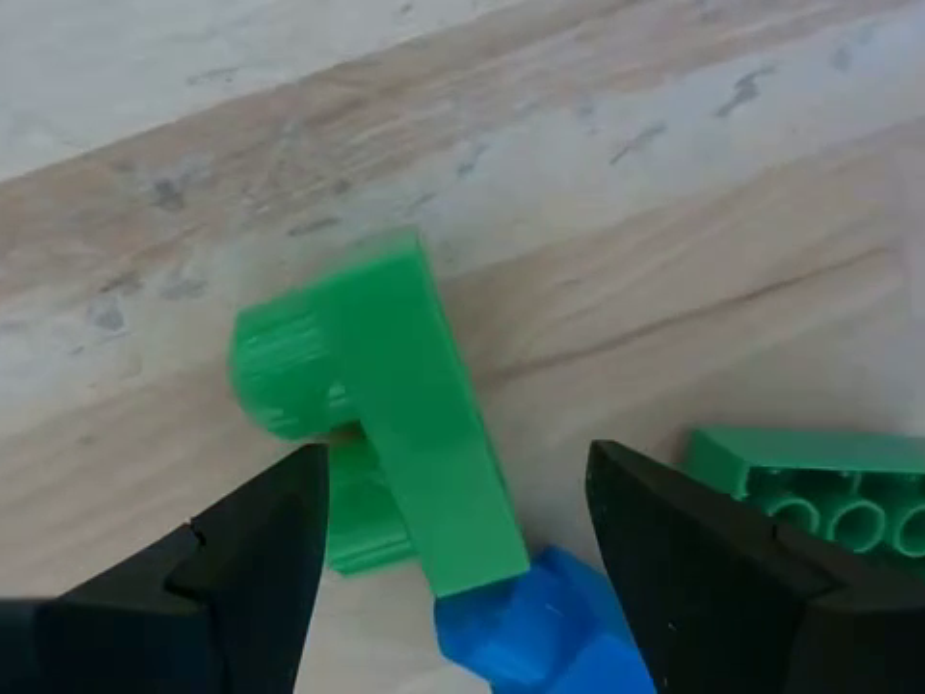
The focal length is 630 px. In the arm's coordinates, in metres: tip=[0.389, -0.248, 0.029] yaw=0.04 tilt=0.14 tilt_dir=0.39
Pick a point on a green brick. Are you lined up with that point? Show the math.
Green brick: at (388, 434)
Going straight down, the gripper lands at: (452, 460)
Error right in the image ≈ -0.011 m
Error up in the image ≈ 0.004 m
Image right, in the arm's axes = (cos(yaw), sin(yaw)) = (cos(0.04), sin(0.04)) = (0.999, 0.040)
Image up, in the arm's axes = (-sin(yaw), cos(yaw)) = (-0.040, 0.999)
Move = error right × image right + error up × image up = -0.011 × (0.999, 0.040) + 0.004 × (-0.040, 0.999) = (-0.011, 0.004) m
New position = tip + move = (0.389, -0.248) + (-0.011, 0.004) = (0.378, -0.244) m
Length of the move = √((-0.011)² + 0.004²) = 0.012 m
Lined up (within 0.02 m)? 0.012 < 0.02, so yes
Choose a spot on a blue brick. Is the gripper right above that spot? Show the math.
Blue brick: at (546, 627)
Going straight down, the gripper lands at: (452, 460)
Error right in the image ≈ 0.021 m
Error up in the image ≈ -0.041 m
Image right, in the arm's axes = (cos(yaw), sin(yaw)) = (cos(0.04), sin(0.04)) = (0.999, 0.040)
Image up, in the arm's axes = (-sin(yaw), cos(yaw)) = (-0.040, 0.999)
Move = error right × image right + error up × image up = 0.021 × (0.999, 0.040) + (-0.041) × (-0.040, 0.999) = (0.023, -0.040) m
New position = tip + move = (0.389, -0.248) + (0.023, -0.040) = (0.412, -0.288) m
Length of the move = √(0.023² + (-0.040)²) = 0.046 m
Lined up (within 0.02 m)? 0.046 ≥ 0.02, so no
